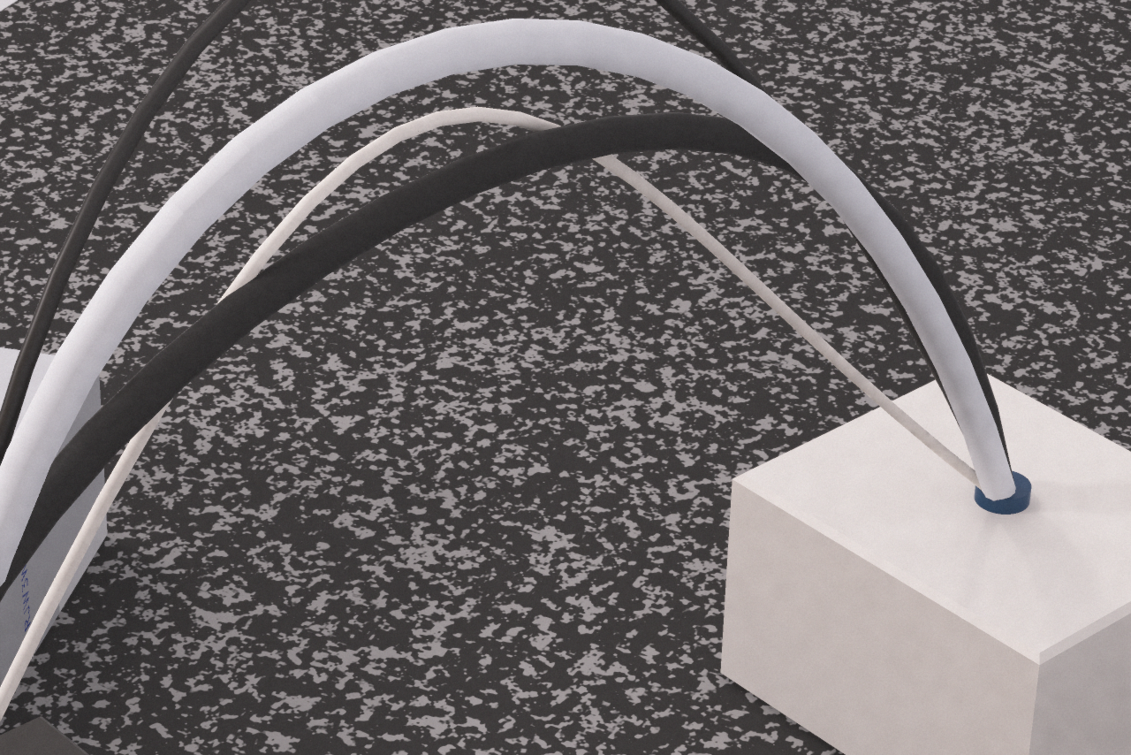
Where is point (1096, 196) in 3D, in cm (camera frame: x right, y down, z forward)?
(19.8, -6.7, 131.1)

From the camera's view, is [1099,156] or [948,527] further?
[1099,156]

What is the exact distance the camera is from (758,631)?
1026 mm

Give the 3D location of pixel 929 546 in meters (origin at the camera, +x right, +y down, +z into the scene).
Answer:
(0.101, 0.047, 0.980)

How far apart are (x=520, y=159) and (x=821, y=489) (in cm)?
24.6

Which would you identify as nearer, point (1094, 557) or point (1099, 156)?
point (1094, 557)

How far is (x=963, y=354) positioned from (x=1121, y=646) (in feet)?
0.325

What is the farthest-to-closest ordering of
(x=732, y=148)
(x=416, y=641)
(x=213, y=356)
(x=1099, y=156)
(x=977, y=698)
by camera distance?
(x=1099, y=156), (x=416, y=641), (x=977, y=698), (x=732, y=148), (x=213, y=356)

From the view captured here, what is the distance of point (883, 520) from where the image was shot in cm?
99.1

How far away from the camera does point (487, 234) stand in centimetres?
127.4

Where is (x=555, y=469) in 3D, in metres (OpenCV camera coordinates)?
(-0.003, 0.030, 1.142)

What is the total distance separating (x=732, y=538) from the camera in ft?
3.346

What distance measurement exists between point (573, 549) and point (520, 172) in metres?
0.332

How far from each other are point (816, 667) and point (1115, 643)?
9.3 centimetres

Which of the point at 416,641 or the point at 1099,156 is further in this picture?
the point at 1099,156

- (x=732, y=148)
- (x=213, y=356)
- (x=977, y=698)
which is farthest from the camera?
(x=977, y=698)

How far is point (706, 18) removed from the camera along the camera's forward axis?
1433 mm

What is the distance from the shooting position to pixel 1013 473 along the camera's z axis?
1004 millimetres

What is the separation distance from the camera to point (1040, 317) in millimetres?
1234

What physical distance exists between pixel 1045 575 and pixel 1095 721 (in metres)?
0.042

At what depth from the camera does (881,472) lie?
3.320 feet

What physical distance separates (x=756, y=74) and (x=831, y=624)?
1.429 feet

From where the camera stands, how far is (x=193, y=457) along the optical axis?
1.143 m
